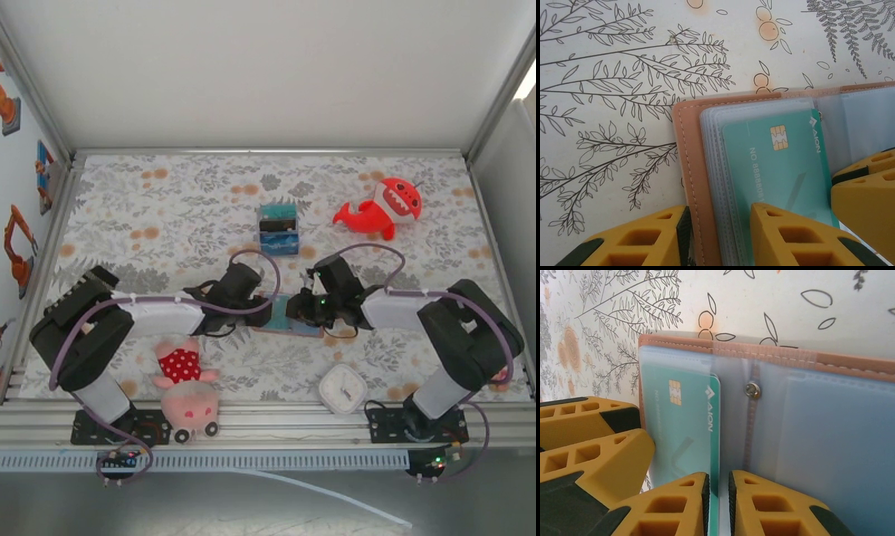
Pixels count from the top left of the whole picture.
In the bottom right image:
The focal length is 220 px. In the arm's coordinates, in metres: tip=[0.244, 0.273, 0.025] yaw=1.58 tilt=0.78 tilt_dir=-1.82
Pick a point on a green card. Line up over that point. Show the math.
Green card: at (687, 431)
Going straight down, the gripper lands at: (733, 472)
Gap right in the picture ~ -0.027 m
Gap up in the picture ~ 0.014 m
Picture right, in the arm's axes = (cos(yaw), sin(yaw)) = (cos(1.58), sin(1.58)) = (-0.009, 1.000)
Picture up, in the arm's axes = (-sin(yaw), cos(yaw)) = (-1.000, -0.009)
Move = gap right * picture right + gap up * picture up = -0.027 * (-0.009, 1.000) + 0.014 * (-1.000, -0.009) = (-0.014, -0.027) m
Target = tip + move = (0.244, 0.273) + (-0.014, -0.027) = (0.230, 0.246) m
Length of the move = sqrt((-0.014)**2 + (-0.027)**2) = 0.030 m
Lined up before moving (within 0.02 m)? 0.030 >= 0.02, so no
